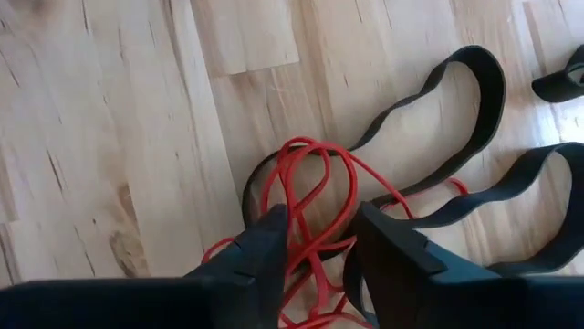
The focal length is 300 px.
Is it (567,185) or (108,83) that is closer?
(108,83)

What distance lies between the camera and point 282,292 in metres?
0.088

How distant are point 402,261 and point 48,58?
0.159 m

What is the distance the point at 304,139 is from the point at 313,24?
59 millimetres

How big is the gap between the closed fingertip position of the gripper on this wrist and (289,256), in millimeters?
28

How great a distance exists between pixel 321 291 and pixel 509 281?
0.097 meters

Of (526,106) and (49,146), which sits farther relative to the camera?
(526,106)

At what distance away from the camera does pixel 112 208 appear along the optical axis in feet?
0.414

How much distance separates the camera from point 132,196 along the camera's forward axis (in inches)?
5.03

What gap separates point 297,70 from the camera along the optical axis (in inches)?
5.59

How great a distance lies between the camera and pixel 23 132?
12.3cm

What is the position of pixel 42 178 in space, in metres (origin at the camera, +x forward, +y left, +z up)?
(0.123, 0.107, -0.006)

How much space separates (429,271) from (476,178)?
115 millimetres

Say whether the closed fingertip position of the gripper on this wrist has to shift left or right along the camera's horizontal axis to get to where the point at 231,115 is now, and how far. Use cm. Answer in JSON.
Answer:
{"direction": "left", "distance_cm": 4.1}

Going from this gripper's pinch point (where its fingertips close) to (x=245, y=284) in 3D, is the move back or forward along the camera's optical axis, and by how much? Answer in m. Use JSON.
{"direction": "back", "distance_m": 0.060}

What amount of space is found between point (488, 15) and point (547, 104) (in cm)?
5.9

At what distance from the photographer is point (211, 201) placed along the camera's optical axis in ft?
0.435

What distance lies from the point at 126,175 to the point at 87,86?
0.139ft

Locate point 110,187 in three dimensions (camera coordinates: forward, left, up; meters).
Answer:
(0.127, 0.080, -0.010)

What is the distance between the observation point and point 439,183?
0.458ft

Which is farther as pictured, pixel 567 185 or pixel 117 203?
pixel 567 185

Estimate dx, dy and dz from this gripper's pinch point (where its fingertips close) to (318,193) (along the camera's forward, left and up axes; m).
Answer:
(0.030, 0.001, 0.005)

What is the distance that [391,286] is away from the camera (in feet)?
0.241

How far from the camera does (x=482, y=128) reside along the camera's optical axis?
148 millimetres

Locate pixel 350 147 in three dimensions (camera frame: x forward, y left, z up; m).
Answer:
(0.144, -0.026, 0.008)
